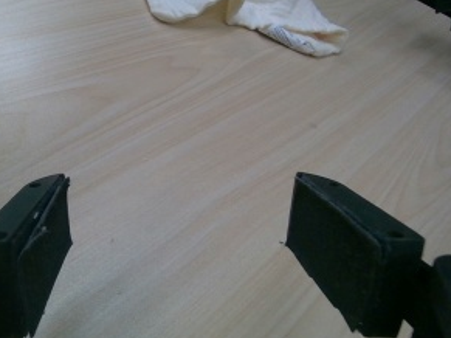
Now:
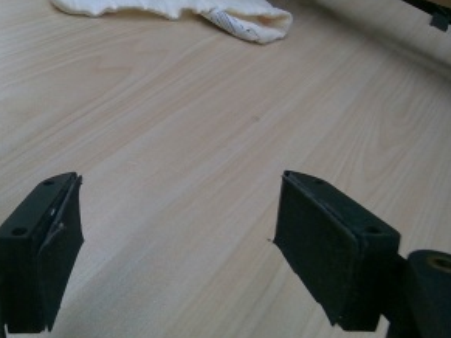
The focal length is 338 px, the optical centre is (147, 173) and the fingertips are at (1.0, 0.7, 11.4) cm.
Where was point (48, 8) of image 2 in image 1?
[135, 8]
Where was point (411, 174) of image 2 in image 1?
out of view
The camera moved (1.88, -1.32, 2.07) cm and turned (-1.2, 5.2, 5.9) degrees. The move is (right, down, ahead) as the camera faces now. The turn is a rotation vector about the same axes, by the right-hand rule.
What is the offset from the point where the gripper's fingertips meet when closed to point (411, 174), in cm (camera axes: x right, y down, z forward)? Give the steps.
In image 1: out of view, so can't triangulate
Depth by eye: about 23.6 cm
Right of the camera: about 18.7 cm
Down from the camera: about 0.0 cm
Offset = (right, down, depth) - fingertips = (18.7, 0.0, 23.6) - (1.0, 0.7, 11.4) = (17.7, -0.7, 12.2) cm
Would closing now pinch that exact spot? no
